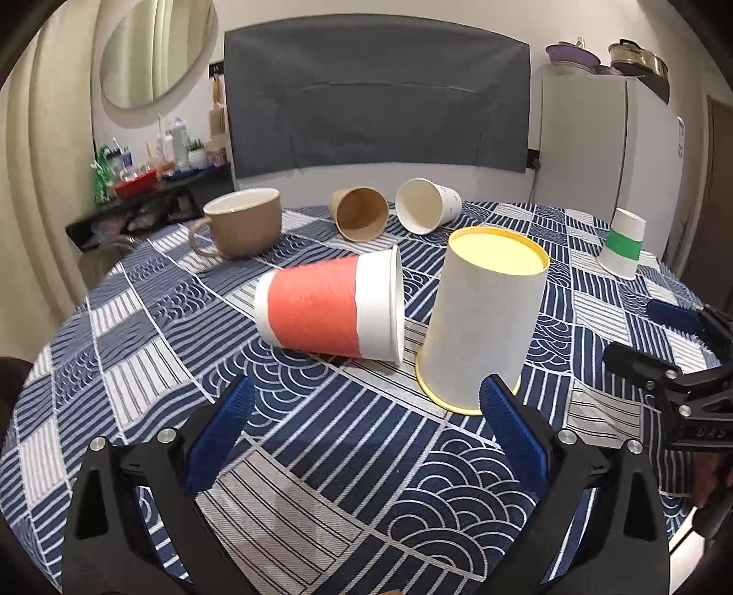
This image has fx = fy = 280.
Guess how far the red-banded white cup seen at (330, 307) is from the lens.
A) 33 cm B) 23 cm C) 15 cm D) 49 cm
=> C
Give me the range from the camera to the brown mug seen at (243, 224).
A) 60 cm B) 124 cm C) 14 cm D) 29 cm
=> D
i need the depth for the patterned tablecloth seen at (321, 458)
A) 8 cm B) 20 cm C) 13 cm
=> C
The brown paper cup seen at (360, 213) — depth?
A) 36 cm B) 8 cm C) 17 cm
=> A
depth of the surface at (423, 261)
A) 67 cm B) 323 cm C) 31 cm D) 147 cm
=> C
